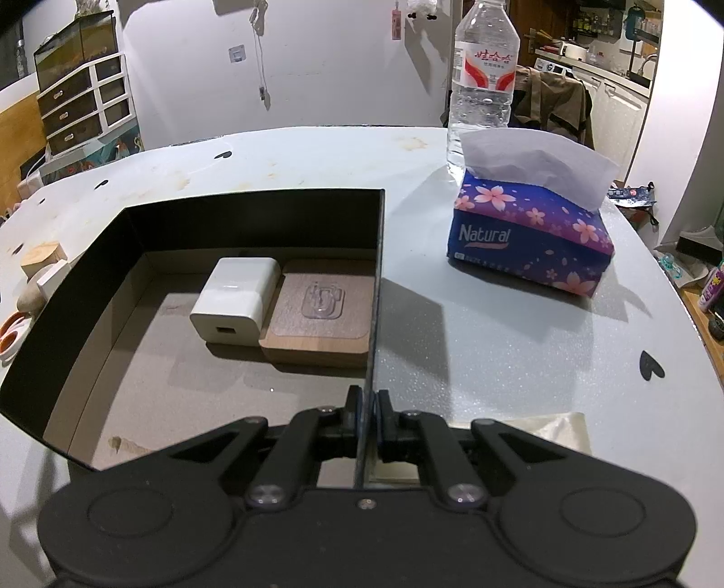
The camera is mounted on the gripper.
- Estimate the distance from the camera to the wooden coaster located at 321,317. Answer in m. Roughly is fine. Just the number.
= 0.19
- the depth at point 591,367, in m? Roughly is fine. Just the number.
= 0.18
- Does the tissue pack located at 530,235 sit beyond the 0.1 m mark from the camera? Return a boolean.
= True
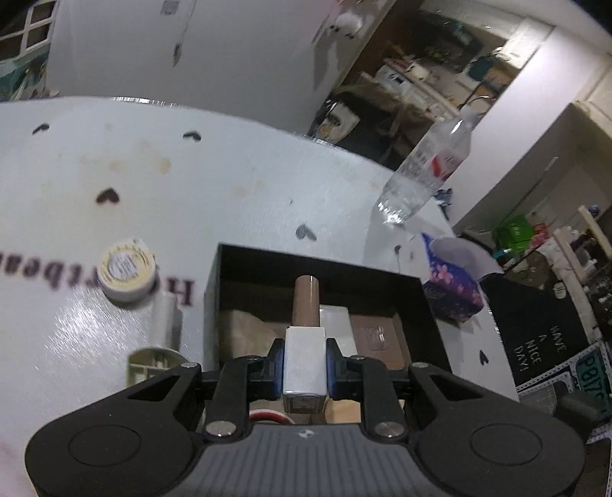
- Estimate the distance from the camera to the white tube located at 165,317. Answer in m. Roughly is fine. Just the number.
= 0.19
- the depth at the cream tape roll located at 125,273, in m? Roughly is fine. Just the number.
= 0.19
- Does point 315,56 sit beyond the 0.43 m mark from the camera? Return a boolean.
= True
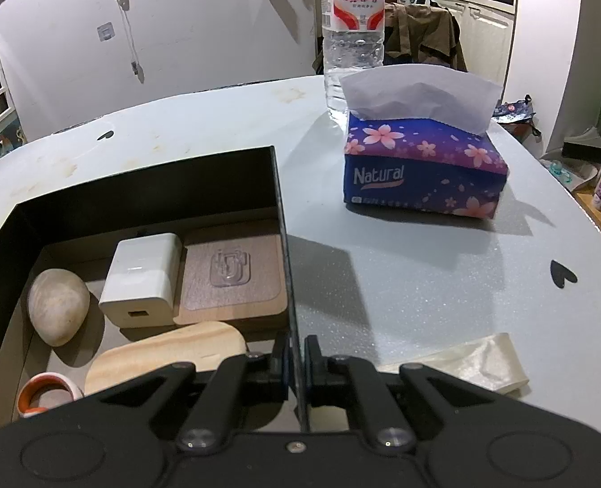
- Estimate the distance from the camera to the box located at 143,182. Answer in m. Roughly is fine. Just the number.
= 0.19
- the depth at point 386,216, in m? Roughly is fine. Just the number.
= 0.23
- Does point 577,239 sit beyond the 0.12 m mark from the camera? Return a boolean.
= True
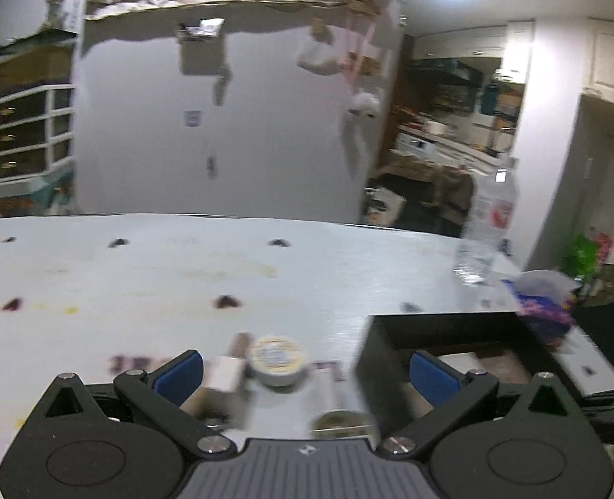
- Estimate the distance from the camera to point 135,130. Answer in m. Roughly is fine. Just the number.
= 0.91
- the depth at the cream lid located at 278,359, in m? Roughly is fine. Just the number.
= 0.26
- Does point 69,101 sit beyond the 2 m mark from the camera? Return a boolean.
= False
